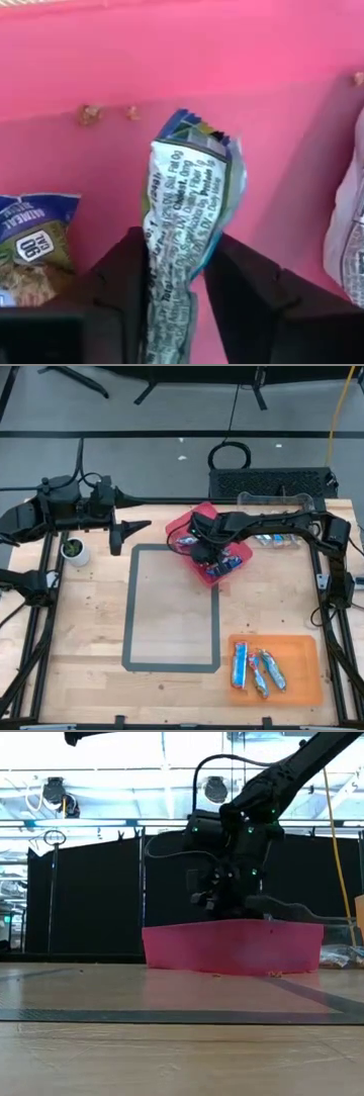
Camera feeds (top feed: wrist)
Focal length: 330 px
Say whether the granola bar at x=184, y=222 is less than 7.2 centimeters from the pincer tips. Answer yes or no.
Yes
